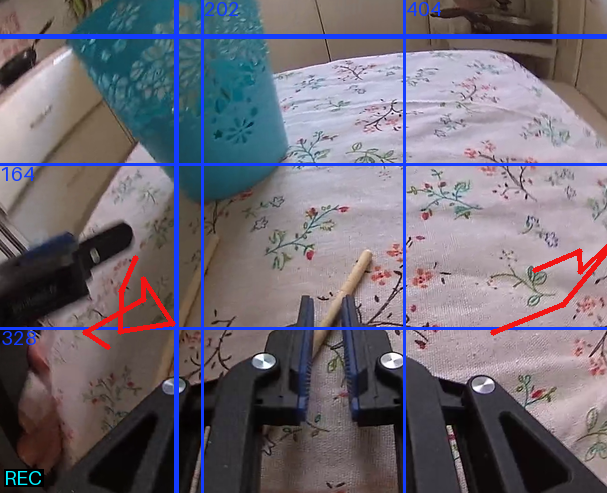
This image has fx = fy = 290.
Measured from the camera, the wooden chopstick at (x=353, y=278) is 13.6 cm away.
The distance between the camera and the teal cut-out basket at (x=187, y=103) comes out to 13.9 cm.
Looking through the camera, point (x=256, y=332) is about 13.5 cm away.
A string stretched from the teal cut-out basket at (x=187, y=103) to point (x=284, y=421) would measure 15.6 cm.
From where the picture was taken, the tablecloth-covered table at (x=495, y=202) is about 13.7 cm away.
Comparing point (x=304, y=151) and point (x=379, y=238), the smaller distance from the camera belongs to point (x=379, y=238).
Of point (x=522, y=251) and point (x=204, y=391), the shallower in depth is point (x=204, y=391).
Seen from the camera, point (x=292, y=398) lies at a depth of 7.0 cm.
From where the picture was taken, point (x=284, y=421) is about 6.8 cm away.
